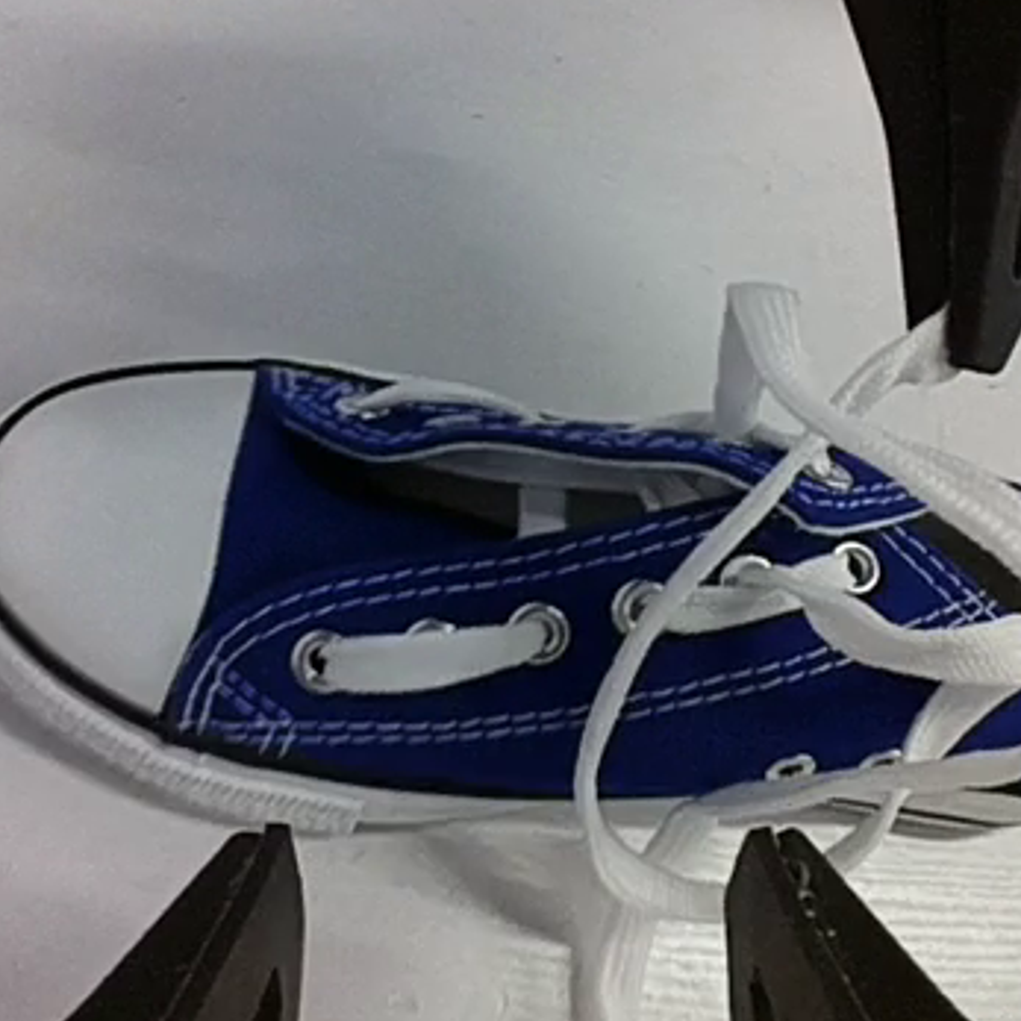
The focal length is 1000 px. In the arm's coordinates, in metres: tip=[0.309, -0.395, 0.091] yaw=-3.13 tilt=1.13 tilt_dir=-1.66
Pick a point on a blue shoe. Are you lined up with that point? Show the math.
Blue shoe: at (313, 595)
Where the gripper would land if lowered straight down: (428, 946)
Gap right in the picture ≈ -0.025 m
Gap up in the picture ≈ 0.046 m
Picture right, in the arm's axes = (cos(yaw), sin(yaw)) = (cos(-3.13), sin(-3.13)) = (-1.000, -0.012)
Picture up, in the arm's axes = (-sin(yaw), cos(yaw)) = (0.012, -1.000)
Move = gap right × picture right + gap up × picture up = -0.025 × (-1.000, -0.012) + 0.046 × (0.012, -1.000) = (0.026, -0.046) m
Target = tip + move = (0.309, -0.395) + (0.026, -0.046) = (0.335, -0.441) m
Distance to move = √(0.026² + (-0.046)²) = 0.053 m
Lined up (within 0.02 m)? 0.053 ≥ 0.02, so no
